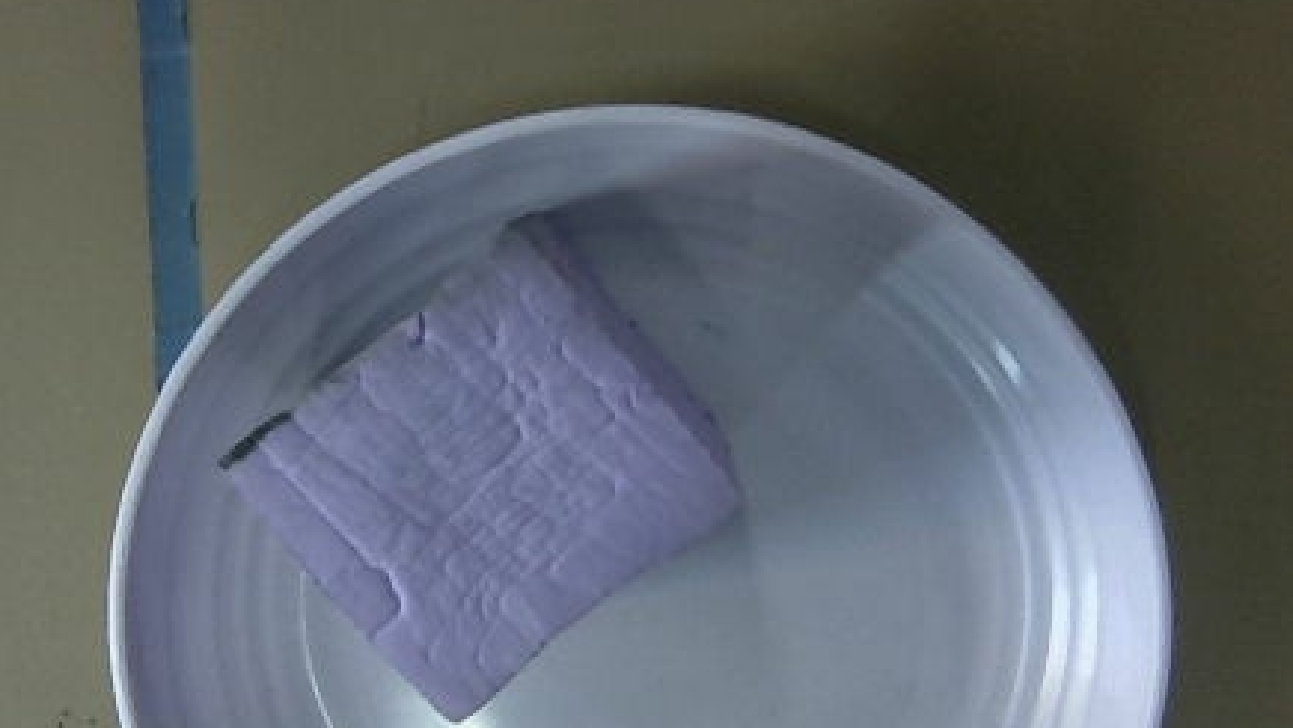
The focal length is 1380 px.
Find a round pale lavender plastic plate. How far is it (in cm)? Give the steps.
Location: (1018, 723)
Edges: (108, 619), (1169, 619)
Span in the image = 1169 − 108 = 1061 px
Actual span ≈ 19.7 cm
Depth = focal length × actual span ÷ span in the image = 1380 × 19.7 ÷ 1061 = 25.6 cm
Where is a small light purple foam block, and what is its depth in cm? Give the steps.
Location: (491, 497)
Edges: (381, 337), (595, 607)
Span in the image = √((595 − 381)² + (607 − 337)²) = 345 px
Actual span ≈ 5.6 cm
Depth = focal length × actual span ÷ span in the image = 1380 × 5.6 ÷ 345 = 22.4 cm
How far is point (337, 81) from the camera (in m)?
0.27
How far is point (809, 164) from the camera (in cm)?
24.4
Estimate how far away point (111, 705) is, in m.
0.29
